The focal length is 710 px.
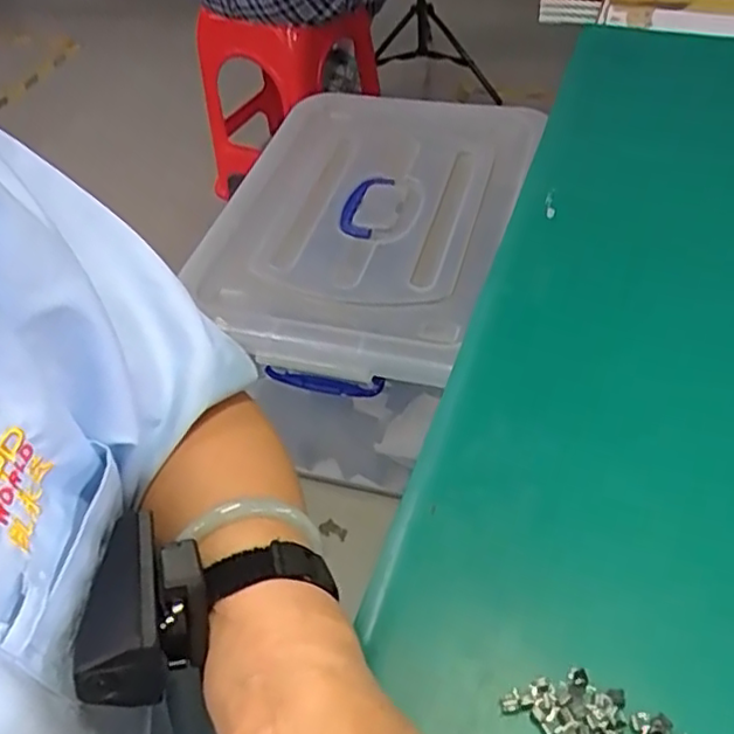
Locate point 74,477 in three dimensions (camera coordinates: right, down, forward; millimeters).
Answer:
(-115, 43, 279)

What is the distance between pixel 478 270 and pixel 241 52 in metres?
0.750

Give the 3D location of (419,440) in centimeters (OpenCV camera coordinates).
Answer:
(7.9, 11.1, 108.6)

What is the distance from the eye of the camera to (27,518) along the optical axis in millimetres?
242

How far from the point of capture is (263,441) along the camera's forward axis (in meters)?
0.341

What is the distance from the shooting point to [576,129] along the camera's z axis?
3.163 ft

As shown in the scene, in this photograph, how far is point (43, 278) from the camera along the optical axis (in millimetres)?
245

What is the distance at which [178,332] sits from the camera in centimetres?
33.0

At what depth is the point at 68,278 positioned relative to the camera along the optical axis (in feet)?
0.835

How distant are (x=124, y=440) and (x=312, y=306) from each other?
2.342 ft

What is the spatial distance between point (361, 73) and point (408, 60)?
52.5 centimetres

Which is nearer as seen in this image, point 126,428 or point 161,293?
point 126,428

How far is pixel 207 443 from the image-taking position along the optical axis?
12.71 inches

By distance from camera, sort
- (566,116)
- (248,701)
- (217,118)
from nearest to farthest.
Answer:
(248,701)
(566,116)
(217,118)

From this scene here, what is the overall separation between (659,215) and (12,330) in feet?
3.243

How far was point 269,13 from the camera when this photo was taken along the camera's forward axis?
4.699ft

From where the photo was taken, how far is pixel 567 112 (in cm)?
95.1

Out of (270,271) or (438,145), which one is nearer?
(270,271)

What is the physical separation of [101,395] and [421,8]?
2.146 meters

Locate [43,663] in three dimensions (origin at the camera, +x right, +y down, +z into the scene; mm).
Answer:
(-106, 97, 234)

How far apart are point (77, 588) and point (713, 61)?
0.733 m

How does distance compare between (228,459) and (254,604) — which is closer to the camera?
(254,604)

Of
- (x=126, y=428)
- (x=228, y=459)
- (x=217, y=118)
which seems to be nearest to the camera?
(x=126, y=428)
